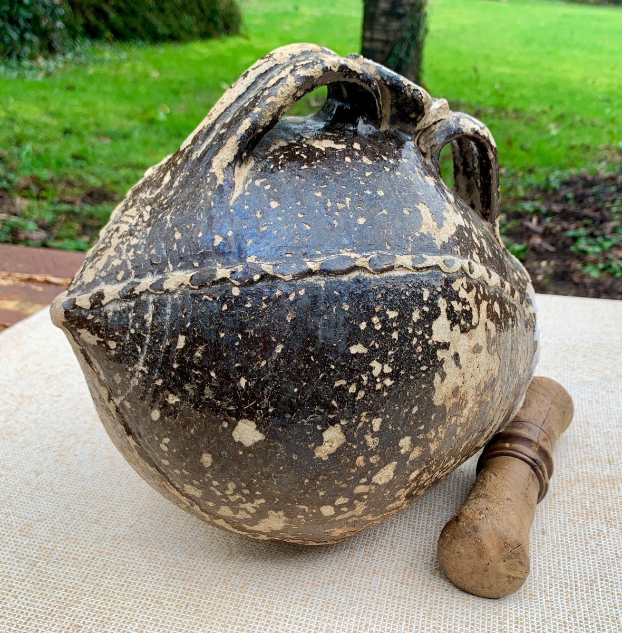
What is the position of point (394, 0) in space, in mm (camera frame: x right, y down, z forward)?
(399, -1507, 3248)

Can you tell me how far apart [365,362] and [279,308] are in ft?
0.61

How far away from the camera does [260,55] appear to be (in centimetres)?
389

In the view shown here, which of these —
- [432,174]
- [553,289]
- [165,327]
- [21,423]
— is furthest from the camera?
[553,289]

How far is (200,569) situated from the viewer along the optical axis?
1.59 metres

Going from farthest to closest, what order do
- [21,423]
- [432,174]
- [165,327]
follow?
[21,423] → [432,174] → [165,327]

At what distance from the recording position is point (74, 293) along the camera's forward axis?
1.37 meters

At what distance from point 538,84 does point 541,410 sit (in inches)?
96.7

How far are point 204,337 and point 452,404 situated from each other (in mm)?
508

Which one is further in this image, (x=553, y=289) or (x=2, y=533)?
(x=553, y=289)

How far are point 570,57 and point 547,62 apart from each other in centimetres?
12

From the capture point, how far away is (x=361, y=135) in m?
1.46

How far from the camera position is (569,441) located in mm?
2078

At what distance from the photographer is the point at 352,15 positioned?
3670mm

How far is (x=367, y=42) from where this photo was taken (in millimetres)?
3320

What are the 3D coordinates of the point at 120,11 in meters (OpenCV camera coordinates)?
(-1.09, -1.74, 3.88)

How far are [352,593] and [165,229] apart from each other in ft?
2.94

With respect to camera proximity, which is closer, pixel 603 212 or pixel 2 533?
pixel 2 533

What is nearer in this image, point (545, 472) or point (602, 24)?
point (545, 472)

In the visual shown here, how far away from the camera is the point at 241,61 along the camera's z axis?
154 inches

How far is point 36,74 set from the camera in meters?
3.95

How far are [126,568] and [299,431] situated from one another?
653 millimetres

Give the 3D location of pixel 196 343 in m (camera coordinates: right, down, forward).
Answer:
(-0.21, 0.05, 1.25)
